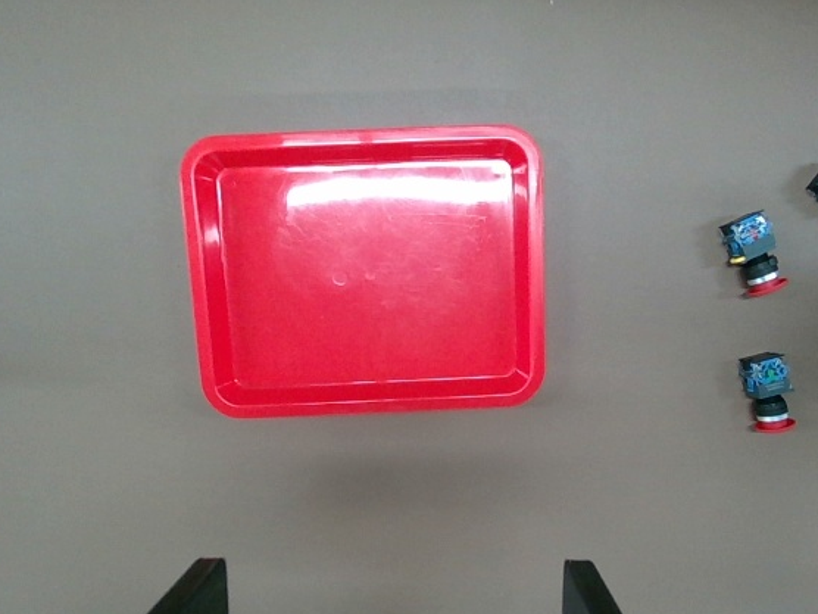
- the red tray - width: 12.9 inches
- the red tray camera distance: 21.9 inches
